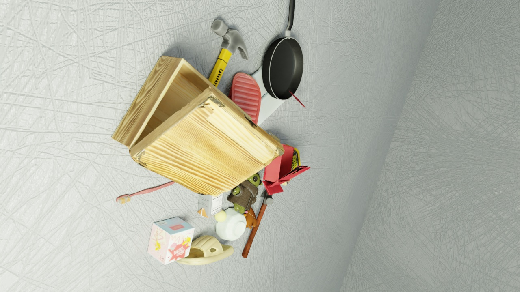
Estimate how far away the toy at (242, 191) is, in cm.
129.4
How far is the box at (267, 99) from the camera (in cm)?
124.7
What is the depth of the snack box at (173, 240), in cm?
105.6
